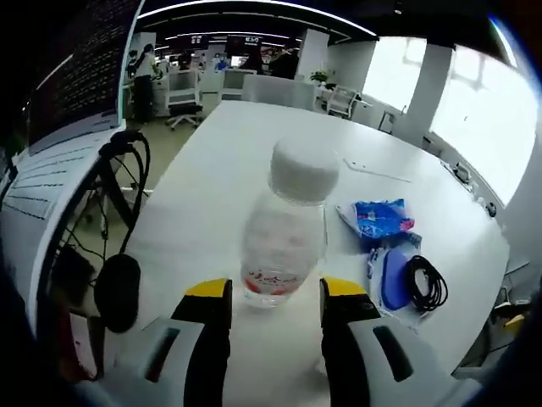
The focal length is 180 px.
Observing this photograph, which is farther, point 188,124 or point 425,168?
point 188,124

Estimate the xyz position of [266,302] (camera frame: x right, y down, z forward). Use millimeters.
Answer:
(-10, 98, 155)

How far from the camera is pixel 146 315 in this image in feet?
0.433

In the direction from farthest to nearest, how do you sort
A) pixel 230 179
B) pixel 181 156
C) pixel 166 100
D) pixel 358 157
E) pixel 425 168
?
pixel 166 100 > pixel 425 168 > pixel 358 157 > pixel 181 156 > pixel 230 179

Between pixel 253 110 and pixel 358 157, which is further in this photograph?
pixel 253 110

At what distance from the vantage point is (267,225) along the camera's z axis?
0.089 meters

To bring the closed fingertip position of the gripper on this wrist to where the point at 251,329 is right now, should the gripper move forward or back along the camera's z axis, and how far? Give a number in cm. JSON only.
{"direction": "forward", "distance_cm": 3.2}

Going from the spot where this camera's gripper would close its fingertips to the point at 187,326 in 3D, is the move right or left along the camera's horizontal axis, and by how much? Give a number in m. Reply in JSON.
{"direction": "left", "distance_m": 0.035}

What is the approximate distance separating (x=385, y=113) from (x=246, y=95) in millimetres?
2941

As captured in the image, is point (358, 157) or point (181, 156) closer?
point (181, 156)

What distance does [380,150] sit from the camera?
0.658 meters

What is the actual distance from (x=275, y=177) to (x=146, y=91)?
3368mm

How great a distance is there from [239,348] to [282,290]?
9.7 cm

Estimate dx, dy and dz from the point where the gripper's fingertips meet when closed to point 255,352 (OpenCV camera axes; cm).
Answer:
(-1.9, 10.5, 1.2)

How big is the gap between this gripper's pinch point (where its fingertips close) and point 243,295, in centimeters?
9.0

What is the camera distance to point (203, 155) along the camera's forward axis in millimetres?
381

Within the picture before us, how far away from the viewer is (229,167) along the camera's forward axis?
0.362 m

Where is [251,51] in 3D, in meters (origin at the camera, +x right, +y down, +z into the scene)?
(-0.421, -2.624, 2.277)

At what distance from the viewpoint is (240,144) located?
446mm

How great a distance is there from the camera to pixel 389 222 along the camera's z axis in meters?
0.264

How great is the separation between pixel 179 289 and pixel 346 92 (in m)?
3.689

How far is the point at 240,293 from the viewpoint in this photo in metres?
0.185

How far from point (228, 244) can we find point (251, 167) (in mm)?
195

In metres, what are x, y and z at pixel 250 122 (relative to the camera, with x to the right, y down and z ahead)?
(-0.091, -0.280, 0.583)

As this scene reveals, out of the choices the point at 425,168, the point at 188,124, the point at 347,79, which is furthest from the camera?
the point at 347,79

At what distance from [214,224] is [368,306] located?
22.9 cm

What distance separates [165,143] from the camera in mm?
1835
